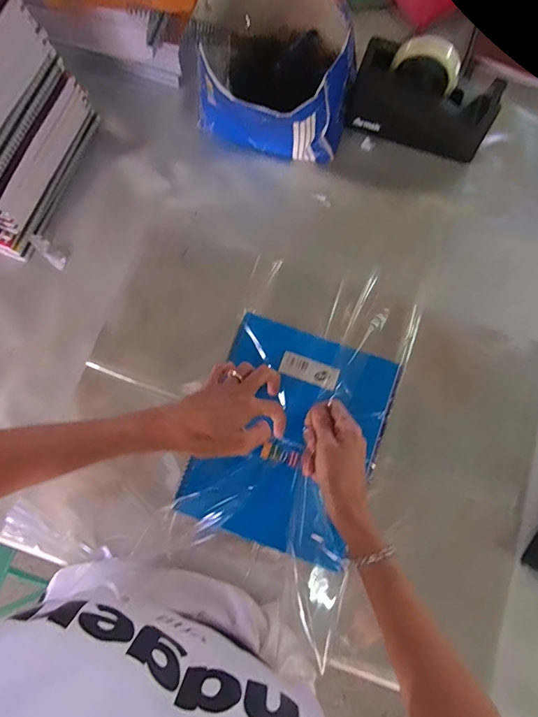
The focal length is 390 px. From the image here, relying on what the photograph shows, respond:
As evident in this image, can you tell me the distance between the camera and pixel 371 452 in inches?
18.06

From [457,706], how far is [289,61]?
731 millimetres

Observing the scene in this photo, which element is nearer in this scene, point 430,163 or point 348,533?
point 348,533

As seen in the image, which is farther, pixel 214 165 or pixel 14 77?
pixel 214 165

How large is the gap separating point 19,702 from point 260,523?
0.277 metres

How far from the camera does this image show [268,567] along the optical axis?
0.478m

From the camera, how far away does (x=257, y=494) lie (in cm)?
44.8

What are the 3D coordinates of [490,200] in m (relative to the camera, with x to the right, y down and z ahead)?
(0.324, -0.230, 0.567)

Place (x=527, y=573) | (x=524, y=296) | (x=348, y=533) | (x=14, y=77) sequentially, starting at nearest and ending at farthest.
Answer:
(x=348, y=533)
(x=14, y=77)
(x=527, y=573)
(x=524, y=296)

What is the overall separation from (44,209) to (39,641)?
20.97 inches

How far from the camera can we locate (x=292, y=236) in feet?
1.836

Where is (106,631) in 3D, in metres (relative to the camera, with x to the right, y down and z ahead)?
(-0.103, 0.172, 0.245)

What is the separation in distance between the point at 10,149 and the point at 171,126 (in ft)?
0.767

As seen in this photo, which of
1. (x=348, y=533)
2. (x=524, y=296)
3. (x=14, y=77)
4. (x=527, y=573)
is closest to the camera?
(x=348, y=533)

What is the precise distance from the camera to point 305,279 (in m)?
0.551

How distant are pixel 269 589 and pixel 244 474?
150 mm

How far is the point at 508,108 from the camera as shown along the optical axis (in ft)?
1.931

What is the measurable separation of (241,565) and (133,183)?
1.778 ft

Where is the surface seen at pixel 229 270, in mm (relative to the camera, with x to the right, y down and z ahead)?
(-56, -125, 551)

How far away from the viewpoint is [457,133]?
1.807ft

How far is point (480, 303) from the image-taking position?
544mm

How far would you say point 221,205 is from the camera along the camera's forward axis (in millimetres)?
576

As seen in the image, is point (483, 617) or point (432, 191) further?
point (432, 191)
